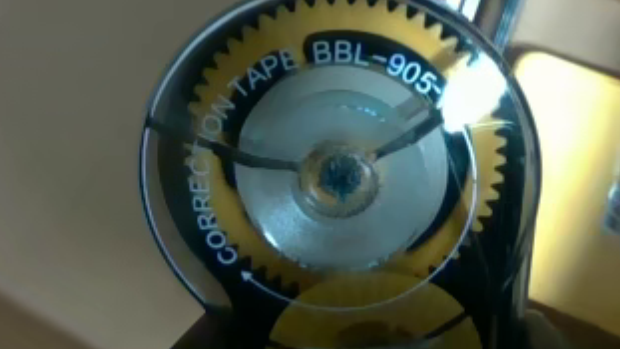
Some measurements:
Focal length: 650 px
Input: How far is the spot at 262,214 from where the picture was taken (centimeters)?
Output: Roughly 8.4 cm.
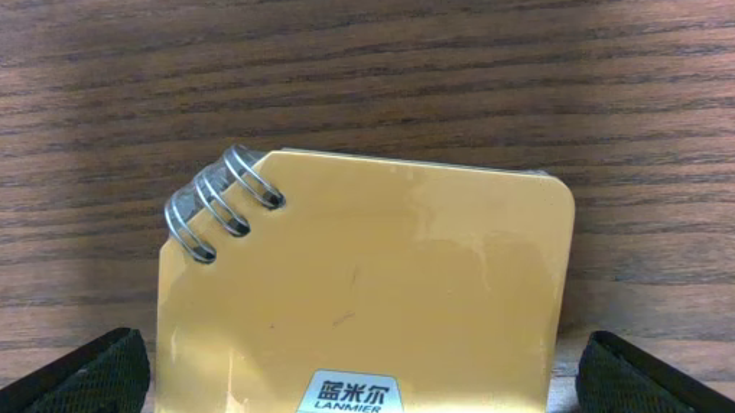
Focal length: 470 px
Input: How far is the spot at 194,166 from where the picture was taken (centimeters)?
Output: Roughly 10.4 cm.
